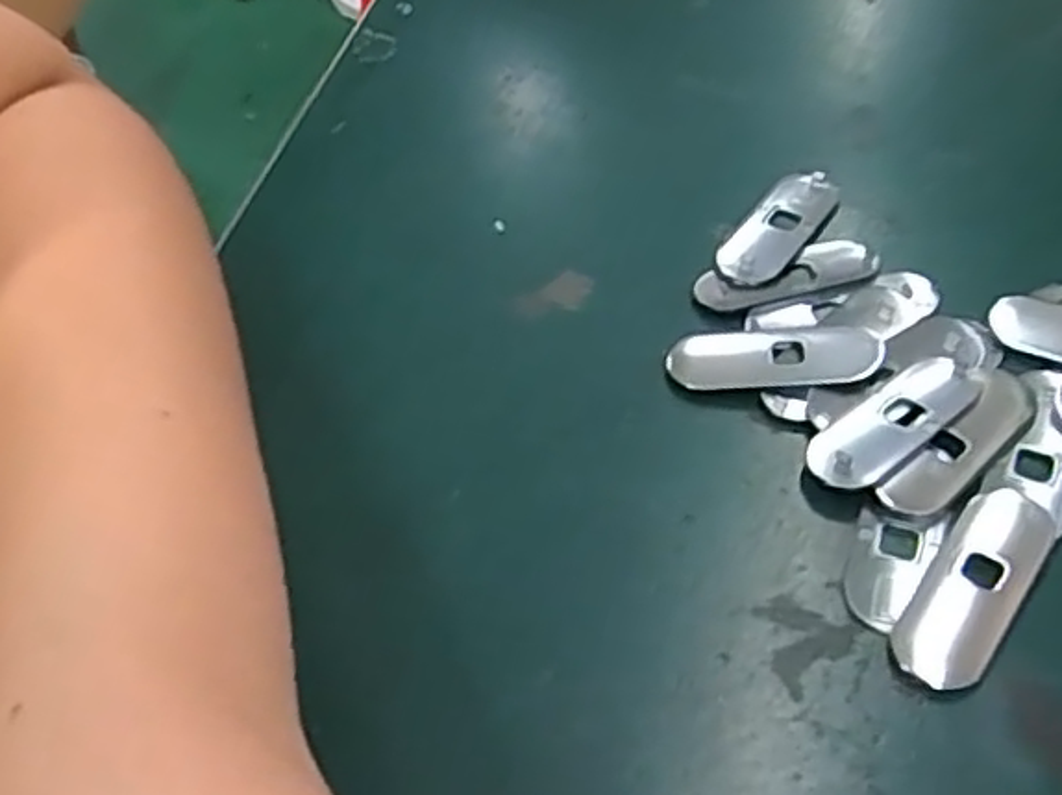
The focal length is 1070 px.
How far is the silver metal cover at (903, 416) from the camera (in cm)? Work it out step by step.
Edges: (820, 481), (969, 369)
Real span ≈ 4.4 cm
Span in the image = √((969 − 820)² + (481 − 369)²) = 186 px
Depth = focal length × real span ÷ span in the image = 1070 × 4.4 ÷ 186 = 25.3 cm
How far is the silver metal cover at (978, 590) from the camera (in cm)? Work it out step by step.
Edges: (1025, 496), (921, 682)
Real span ≈ 4.5 cm
Span in the image = √((1025 − 921)² + (682 − 496)²) = 213 px
Depth = focal length × real span ÷ span in the image = 1070 × 4.5 ÷ 213 = 22.6 cm
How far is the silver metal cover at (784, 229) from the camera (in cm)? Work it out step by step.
Edges: (827, 174), (729, 283)
Real span ≈ 4.1 cm
Span in the image = √((827 − 729)² + (283 − 174)²) = 147 px
Depth = focal length × real span ÷ span in the image = 1070 × 4.1 ÷ 147 = 29.8 cm
